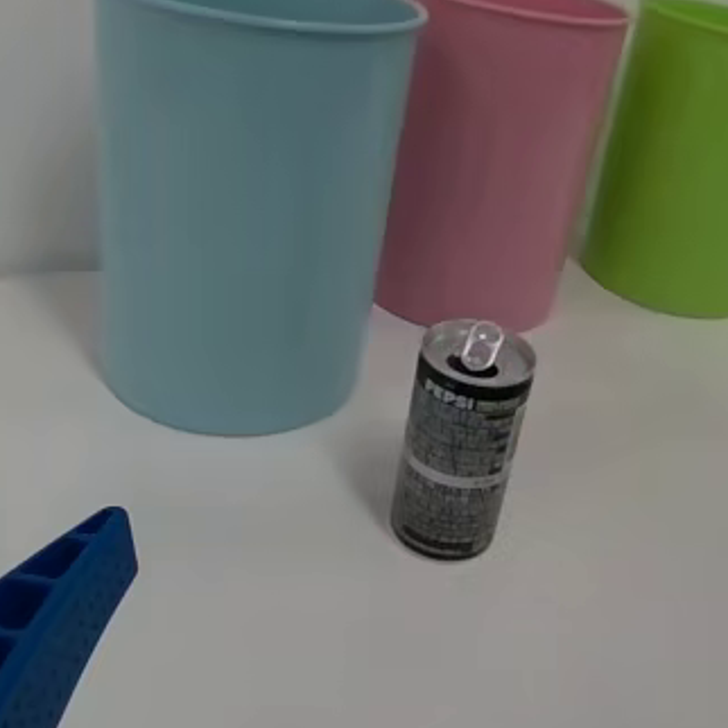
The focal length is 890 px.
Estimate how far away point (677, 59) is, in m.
0.635
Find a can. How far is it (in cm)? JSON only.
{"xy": [466, 403], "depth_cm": 38.0}
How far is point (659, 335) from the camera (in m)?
0.676
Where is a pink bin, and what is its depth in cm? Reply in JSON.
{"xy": [505, 107], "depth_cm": 54.6}
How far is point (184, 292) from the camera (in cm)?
43.5
